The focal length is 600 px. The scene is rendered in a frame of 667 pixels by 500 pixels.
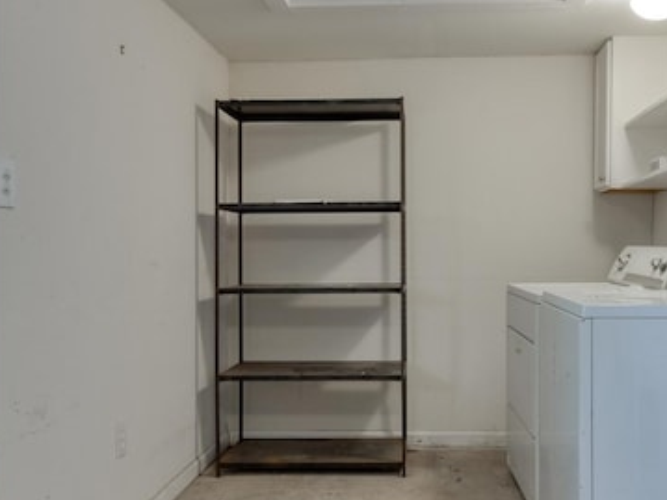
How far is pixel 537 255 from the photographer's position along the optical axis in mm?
3027

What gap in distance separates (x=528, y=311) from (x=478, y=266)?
0.86 metres

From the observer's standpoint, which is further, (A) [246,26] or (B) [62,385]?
(A) [246,26]

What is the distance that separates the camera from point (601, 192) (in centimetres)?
295

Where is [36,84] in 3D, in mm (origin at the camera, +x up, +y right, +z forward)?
(454, -803, 1749)

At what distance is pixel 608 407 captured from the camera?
5.05 ft

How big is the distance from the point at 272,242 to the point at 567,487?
6.45 ft

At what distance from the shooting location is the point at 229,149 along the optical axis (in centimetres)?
326

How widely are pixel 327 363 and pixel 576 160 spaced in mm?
1671

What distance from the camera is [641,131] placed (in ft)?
8.81

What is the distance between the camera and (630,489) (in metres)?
1.53

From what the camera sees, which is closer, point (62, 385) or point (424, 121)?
point (62, 385)

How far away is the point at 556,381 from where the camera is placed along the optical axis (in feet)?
5.98

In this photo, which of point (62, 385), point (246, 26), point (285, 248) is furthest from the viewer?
point (285, 248)

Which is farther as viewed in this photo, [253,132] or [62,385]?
[253,132]

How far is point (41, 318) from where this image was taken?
5.78 ft

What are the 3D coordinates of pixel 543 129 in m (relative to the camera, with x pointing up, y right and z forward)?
(0.63, 1.11, 3.02)

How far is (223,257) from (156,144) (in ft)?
2.78

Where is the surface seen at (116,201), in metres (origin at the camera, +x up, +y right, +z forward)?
(0.17, -0.73, 2.15)

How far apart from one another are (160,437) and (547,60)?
2.55 meters

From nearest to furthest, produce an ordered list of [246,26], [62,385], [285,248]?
1. [62,385]
2. [246,26]
3. [285,248]

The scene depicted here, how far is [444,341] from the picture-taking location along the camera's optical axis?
309 centimetres

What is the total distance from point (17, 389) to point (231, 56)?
6.72 feet
